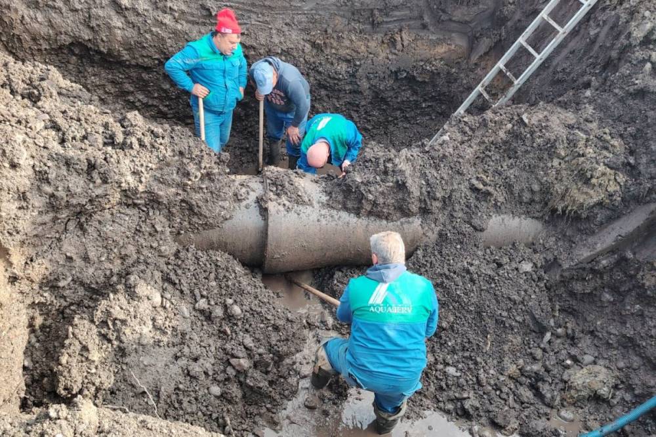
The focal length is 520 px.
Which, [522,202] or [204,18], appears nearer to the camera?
[522,202]

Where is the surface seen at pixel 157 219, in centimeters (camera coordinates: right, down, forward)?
(-122, 1, 373)

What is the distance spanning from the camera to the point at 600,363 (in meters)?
4.02

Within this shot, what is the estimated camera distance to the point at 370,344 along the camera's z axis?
3.21 meters

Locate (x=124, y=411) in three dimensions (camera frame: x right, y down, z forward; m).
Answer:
(-1.25, 1.19, 3.21)

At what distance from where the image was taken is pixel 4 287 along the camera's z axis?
322 cm

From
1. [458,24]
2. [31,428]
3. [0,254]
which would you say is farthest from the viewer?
[458,24]

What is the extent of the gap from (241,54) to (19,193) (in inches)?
95.4

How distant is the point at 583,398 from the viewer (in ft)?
12.6

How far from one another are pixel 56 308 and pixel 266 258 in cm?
149

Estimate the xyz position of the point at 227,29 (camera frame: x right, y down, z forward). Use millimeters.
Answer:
(-842, -1588, 4383)

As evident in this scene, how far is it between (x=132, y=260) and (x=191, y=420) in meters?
1.16

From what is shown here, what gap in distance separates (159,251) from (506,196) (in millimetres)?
2791

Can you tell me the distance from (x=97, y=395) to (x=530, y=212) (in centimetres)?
352

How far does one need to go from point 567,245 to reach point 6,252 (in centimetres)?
411

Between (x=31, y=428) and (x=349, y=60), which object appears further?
(x=349, y=60)

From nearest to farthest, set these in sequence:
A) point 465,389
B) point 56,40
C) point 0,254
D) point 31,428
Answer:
point 31,428 → point 0,254 → point 465,389 → point 56,40

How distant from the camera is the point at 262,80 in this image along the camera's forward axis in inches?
184

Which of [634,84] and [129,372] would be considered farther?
[634,84]

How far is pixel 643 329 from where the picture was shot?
3.98 m

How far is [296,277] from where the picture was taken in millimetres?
4418

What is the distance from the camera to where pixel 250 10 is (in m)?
5.33

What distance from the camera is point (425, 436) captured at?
3.69 metres
